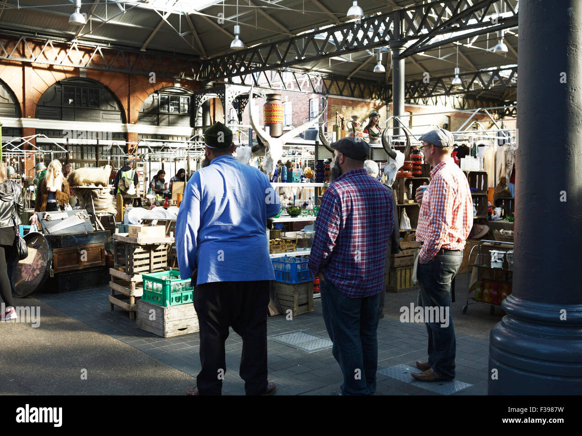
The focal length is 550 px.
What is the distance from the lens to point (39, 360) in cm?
482

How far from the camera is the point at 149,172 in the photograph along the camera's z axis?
58.5ft

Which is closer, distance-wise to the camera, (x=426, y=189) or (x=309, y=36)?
(x=426, y=189)

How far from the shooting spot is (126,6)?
19.0 m

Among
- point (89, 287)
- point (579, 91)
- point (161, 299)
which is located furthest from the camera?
point (89, 287)

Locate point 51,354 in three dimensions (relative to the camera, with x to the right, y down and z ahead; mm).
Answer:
(-2196, 1255, 4999)

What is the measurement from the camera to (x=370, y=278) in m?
3.58

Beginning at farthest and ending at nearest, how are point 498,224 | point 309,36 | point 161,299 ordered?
point 309,36
point 498,224
point 161,299

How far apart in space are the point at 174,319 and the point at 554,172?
4.01 metres

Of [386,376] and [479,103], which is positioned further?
[479,103]

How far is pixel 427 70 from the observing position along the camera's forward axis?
2622 centimetres

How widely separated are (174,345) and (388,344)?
6.92 feet

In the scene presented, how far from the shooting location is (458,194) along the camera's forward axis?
4.14 m

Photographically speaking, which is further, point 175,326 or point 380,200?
point 175,326

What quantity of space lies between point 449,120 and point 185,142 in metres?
20.2

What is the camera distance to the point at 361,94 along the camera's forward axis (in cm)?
2885

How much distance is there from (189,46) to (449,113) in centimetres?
1671

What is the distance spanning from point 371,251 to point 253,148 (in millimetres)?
3664

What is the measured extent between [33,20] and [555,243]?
68.1 feet

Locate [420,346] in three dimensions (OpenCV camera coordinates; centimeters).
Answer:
(127, 126, 535)

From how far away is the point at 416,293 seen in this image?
8254 millimetres

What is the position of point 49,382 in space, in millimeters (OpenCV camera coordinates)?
(-1886, 1288, 4262)

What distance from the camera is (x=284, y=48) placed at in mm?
22421
